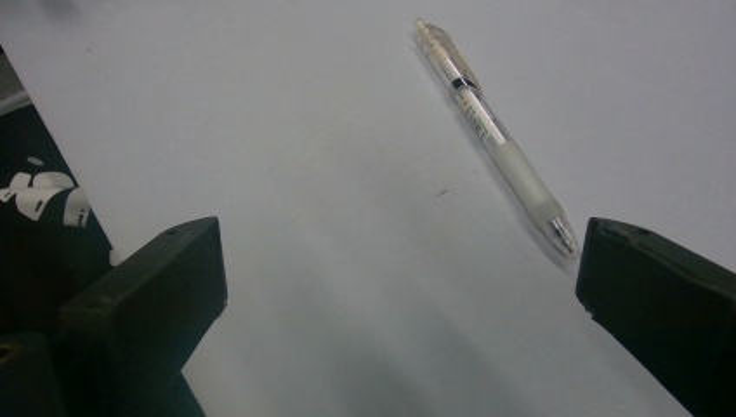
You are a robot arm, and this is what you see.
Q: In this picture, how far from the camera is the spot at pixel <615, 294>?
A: 84 mm.
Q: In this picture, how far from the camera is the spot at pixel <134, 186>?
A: 173 mm.
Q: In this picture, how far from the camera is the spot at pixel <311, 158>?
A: 176 mm.
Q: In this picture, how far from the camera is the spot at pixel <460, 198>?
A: 162 mm.
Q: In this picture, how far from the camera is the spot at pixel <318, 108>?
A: 192 mm.
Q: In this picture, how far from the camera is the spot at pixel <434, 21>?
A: 221 mm.
